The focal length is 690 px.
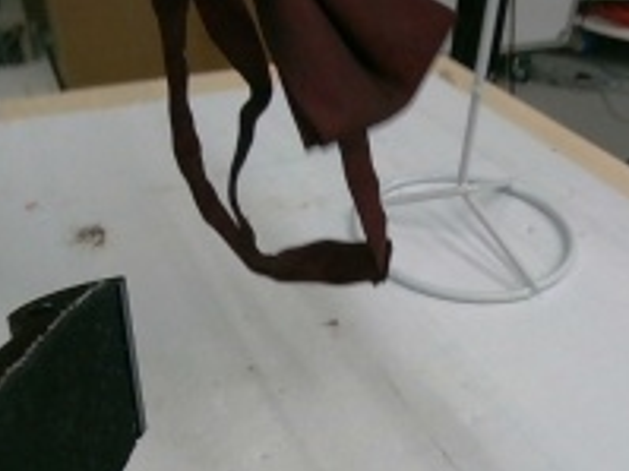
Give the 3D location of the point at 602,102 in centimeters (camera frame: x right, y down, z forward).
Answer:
(103.9, -48.1, 240.6)

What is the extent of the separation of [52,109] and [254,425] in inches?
15.22

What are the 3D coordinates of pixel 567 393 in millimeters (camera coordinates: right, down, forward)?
(118, 74, 307)

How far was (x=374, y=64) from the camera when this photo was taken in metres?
0.175

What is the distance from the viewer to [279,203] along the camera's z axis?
1.470ft

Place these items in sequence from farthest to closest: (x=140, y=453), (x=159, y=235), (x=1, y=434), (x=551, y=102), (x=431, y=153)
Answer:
(x=551, y=102), (x=431, y=153), (x=159, y=235), (x=140, y=453), (x=1, y=434)

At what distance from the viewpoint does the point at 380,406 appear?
0.302 meters

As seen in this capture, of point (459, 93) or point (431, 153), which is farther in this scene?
point (459, 93)

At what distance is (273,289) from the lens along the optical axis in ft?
1.224

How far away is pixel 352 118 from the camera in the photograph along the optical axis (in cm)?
17.3

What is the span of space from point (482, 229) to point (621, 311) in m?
0.102

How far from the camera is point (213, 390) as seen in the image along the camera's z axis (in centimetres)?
31.0

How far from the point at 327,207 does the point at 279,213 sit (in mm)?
31

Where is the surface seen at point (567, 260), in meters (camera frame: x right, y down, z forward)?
(0.148, 0.015, 0.389)

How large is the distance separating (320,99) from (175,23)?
57mm

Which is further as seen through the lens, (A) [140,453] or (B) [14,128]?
(B) [14,128]

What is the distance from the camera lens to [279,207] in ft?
1.453

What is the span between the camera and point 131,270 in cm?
38.7

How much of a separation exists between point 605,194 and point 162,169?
1.005 feet

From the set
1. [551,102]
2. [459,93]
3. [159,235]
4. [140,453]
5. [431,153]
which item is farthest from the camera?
[551,102]

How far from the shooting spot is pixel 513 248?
0.408 meters

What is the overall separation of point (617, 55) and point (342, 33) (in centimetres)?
305.1

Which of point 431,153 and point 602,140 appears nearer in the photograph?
point 431,153
